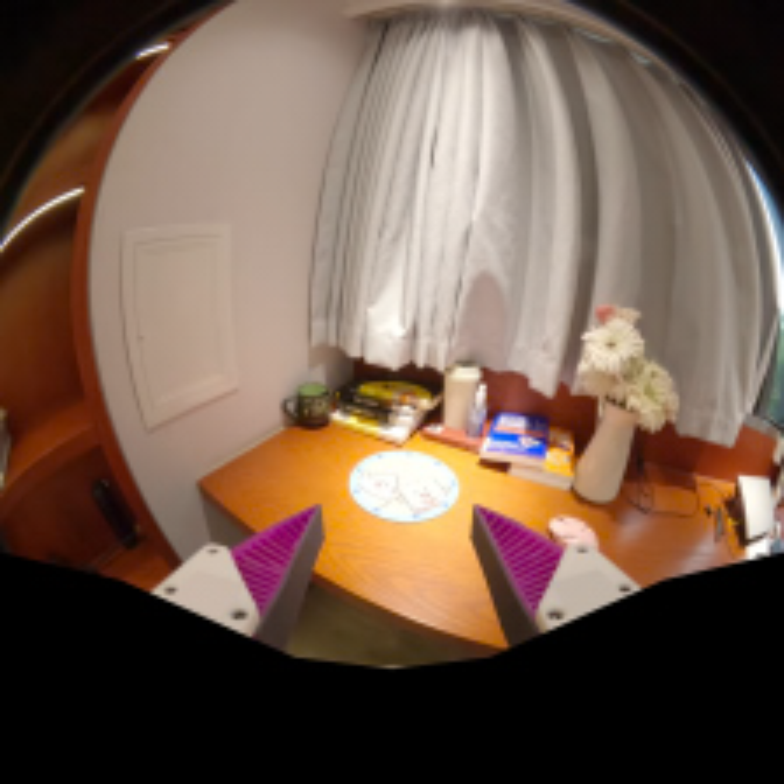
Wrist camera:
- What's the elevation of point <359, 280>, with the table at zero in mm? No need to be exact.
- Its height is 373 mm.
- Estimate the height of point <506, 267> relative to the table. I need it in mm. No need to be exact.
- Its height is 424 mm.
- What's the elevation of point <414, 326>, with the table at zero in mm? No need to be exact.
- It's 279 mm up.
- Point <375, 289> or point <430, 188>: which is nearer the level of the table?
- It's point <375, 289>.
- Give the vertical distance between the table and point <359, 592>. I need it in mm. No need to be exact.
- It's 0 mm up.
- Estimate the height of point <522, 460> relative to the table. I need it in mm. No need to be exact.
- Its height is 45 mm.
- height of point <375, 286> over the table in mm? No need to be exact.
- Its height is 360 mm.
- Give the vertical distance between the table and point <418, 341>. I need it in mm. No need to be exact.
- It's 246 mm up.
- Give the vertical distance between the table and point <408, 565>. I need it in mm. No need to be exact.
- Its height is 0 mm.
